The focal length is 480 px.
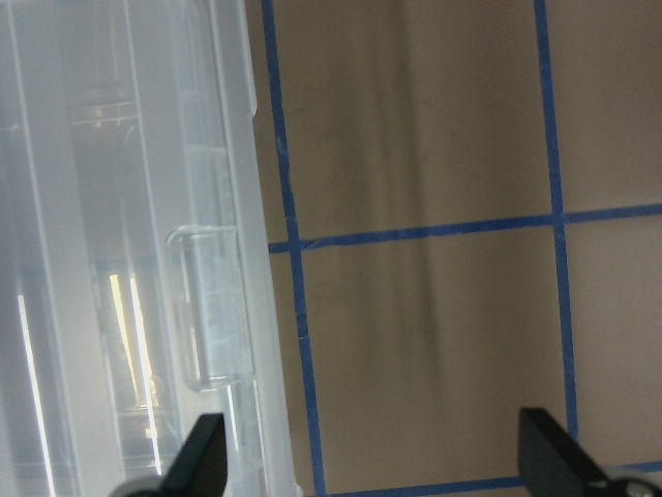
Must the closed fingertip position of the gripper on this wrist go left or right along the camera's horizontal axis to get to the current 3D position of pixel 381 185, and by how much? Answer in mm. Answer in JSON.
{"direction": "right", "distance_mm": 31}

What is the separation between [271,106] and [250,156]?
204mm

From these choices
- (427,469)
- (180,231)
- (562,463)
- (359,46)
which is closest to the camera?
(562,463)

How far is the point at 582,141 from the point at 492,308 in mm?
168

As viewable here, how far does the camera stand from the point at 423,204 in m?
0.43

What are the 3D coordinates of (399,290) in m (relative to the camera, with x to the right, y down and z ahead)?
(0.060, 0.038, 0.437)

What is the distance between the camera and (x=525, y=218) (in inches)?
16.99

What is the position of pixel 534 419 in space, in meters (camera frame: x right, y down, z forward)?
(0.057, 0.048, 0.136)

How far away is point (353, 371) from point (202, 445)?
32.9 centimetres

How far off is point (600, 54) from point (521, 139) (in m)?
0.10

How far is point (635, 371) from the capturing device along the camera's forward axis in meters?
0.44

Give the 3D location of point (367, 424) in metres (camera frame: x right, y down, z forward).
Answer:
(0.032, 0.163, 0.447)

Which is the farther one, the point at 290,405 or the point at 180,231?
the point at 290,405

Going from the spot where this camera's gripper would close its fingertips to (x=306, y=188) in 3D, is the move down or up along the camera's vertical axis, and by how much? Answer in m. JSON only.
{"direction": "up", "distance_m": 0.111}

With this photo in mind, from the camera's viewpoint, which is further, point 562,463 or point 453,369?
point 453,369

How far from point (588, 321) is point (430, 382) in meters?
0.15

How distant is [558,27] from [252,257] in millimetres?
355

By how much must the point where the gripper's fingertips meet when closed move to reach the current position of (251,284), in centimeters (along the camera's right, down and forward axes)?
(-5.3, -3.9, 8.6)

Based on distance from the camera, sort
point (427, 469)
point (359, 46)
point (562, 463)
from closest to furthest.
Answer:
1. point (562, 463)
2. point (359, 46)
3. point (427, 469)

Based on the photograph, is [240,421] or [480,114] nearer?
[240,421]

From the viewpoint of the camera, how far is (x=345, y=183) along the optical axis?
0.43 meters

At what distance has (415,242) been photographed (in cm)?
43.4

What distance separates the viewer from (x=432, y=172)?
429 millimetres

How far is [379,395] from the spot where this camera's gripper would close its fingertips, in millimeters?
296

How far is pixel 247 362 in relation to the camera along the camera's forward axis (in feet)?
0.88

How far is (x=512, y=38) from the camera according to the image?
42.0cm

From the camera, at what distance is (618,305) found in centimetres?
43.6
